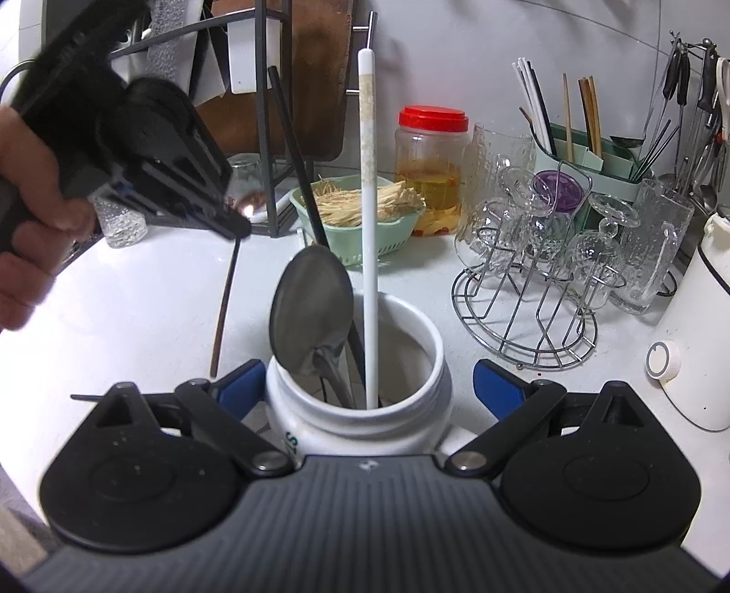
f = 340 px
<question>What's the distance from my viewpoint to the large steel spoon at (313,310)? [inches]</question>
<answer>approximately 4.2 inches</answer>
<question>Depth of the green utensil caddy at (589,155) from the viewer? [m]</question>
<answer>approximately 0.353 metres</answer>
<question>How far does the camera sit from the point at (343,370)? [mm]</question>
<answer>approximately 137 millimetres</answer>
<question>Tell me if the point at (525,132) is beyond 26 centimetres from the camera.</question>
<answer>yes</answer>
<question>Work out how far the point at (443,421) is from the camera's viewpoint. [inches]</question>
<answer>approximately 4.8 inches</answer>
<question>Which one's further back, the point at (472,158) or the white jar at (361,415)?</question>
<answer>the point at (472,158)</answer>
